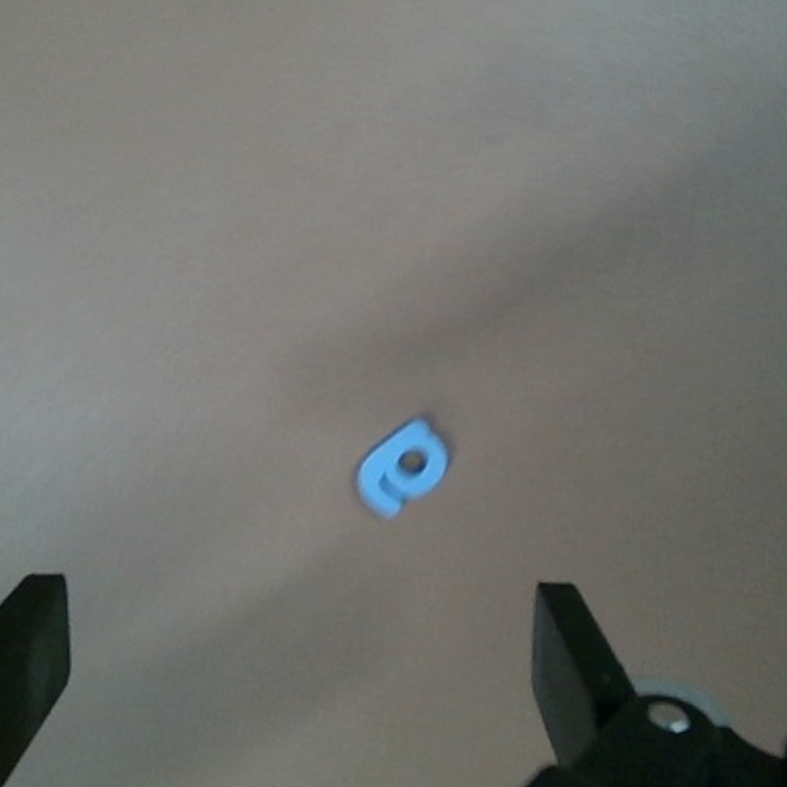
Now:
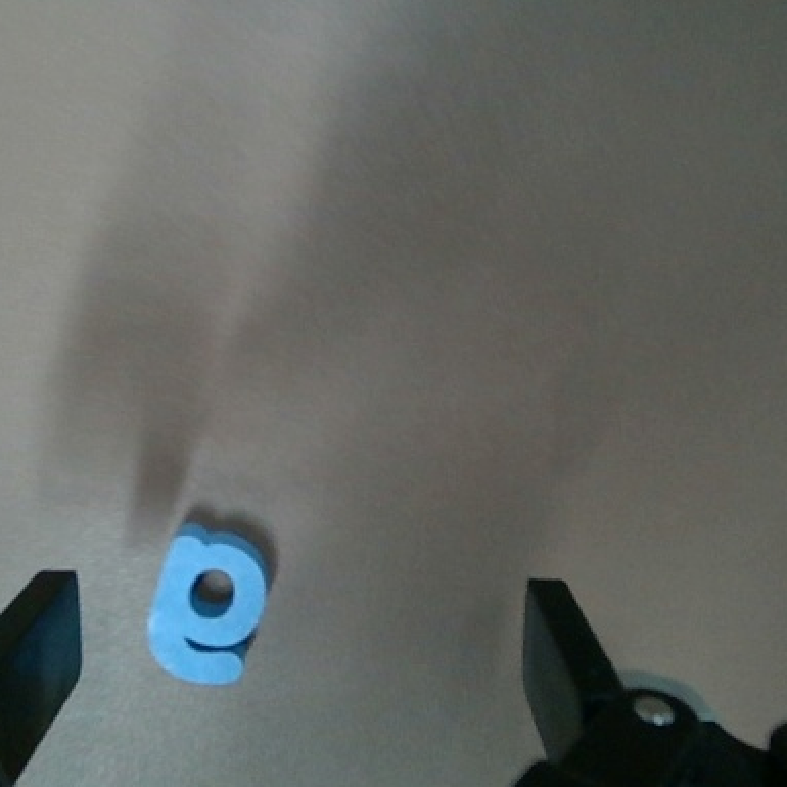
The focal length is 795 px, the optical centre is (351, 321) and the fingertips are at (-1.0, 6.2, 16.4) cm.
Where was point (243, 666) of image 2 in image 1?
[411, 513]
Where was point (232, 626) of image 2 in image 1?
[413, 487]
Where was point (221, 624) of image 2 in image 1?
[407, 484]
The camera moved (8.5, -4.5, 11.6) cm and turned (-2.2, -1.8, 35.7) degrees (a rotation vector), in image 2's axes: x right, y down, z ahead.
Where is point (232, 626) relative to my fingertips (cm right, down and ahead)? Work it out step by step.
Same point in image 1: (413, 487)
Lens distortion: small
With the camera's turn undone = (413, 487) rotated by (2.2, 1.8, -35.7) degrees = (512, 383)
Shift in x = 512 - 232 = 280 px
Pixels from centre = 512 - 351 = 161 px
Depth = (focal length * move right - pixels from centre * move ahead) / shift = (795 * 8.5 - 161 * 11.6) / 280 = (6757.5 - 1867.6) / 280 = 4889.9 / 280 = 17.5 cm
Right of the camera = (x - centre x) * depth / focal length = (232 - 351) * 17.5 / 795 = -2.6 cm
Down from the camera = (y - centre y) * depth / focal length = (626 - 321) * 17.5 / 795 = 6.7 cm
Offset = (right, down, depth) - fingertips = (-2.6, 6.7, 17.5) - (-1.0, 6.2, 16.4) = (-1.6, 0.5, 1.1) cm
If I closed now, would that point be between the fingertips? maybe
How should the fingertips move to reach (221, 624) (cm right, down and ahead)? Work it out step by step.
Same point in image 1: (407, 484)
Lens distortion: small
With the camera's turn undone = (407, 484) rotated by (2.2, 1.8, -35.7) degrees = (506, 384)
Shift in x = 506 - 221 = 285 px
Pixels from centre = 506 - 351 = 155 px
Depth = (focal length * move right - pixels from centre * move ahead) / shift = (795 * 8.5 - 155 * 11.6) / 285 = (6757.5 - 1798) / 285 = 4959.5 / 285 = 17.4 cm
Right of the camera = (x - centre x) * depth / focal length = (221 - 351) * 17.4 / 795 = -2.8 cm
Down from the camera = (y - centre y) * depth / focal length = (624 - 321) * 17.4 / 795 = 6.6 cm
Offset = (right, down, depth) - fingertips = (-2.8, 6.6, 17.4) - (-1.0, 6.2, 16.4) = (-1.8, 0.4, 1.0) cm
If I closed now, would that point be between the fingertips? maybe
